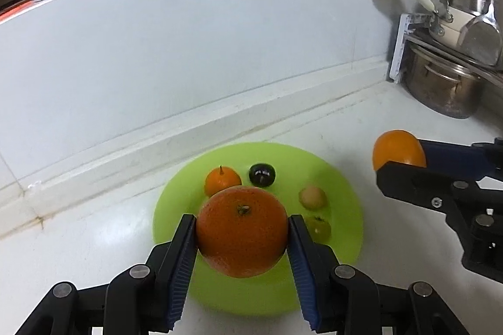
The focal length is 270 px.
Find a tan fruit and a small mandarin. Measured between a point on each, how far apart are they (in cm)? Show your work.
Tan fruit: pixel (312, 197), depth ≈ 27.0 cm
Small mandarin: pixel (222, 179), depth ≈ 28.0 cm
Difference in the image plane ≈ 9.6 cm
Depth difference = 28.0 - 27.0 = 1.0 cm
Straight-line distance = sqrt(difference in the image plane^2 + depth difference^2) = sqrt(9.6^2 + 1.0^2) = 9.7 cm
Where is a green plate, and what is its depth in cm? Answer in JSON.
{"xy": [345, 219], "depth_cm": 25.7}
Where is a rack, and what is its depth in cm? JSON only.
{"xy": [399, 49], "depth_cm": 46.3}
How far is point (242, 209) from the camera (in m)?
0.101
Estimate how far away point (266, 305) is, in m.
0.194
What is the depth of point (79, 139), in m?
0.277
